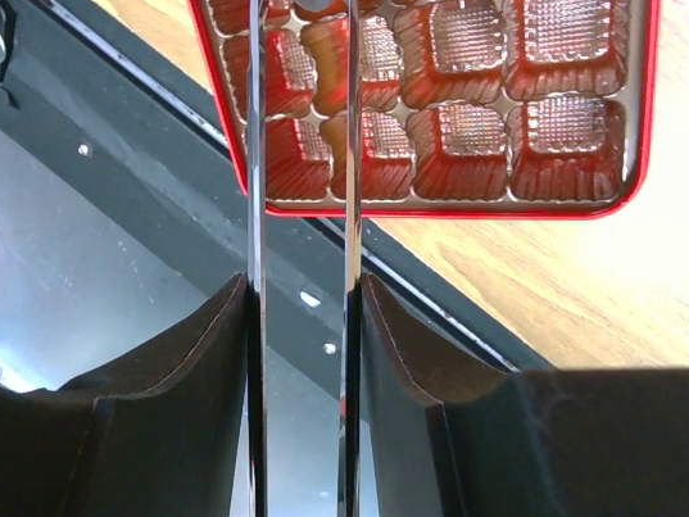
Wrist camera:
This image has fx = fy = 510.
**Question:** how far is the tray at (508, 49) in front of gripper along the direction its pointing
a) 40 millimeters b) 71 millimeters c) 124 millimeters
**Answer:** c

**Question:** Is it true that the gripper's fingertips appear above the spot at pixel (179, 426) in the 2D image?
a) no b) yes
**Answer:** b

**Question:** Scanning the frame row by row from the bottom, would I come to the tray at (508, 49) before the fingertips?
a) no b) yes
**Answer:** a

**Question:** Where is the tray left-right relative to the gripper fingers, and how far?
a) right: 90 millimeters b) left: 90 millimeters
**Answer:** a

